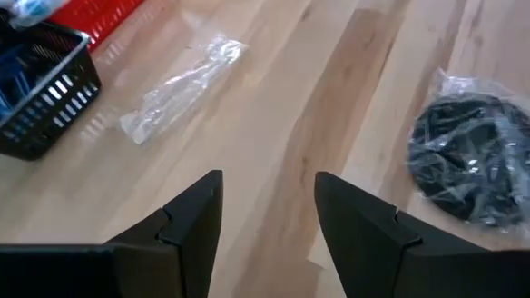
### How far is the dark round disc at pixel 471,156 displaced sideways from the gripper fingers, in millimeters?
right 127

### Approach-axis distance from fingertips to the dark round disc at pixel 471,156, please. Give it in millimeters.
63

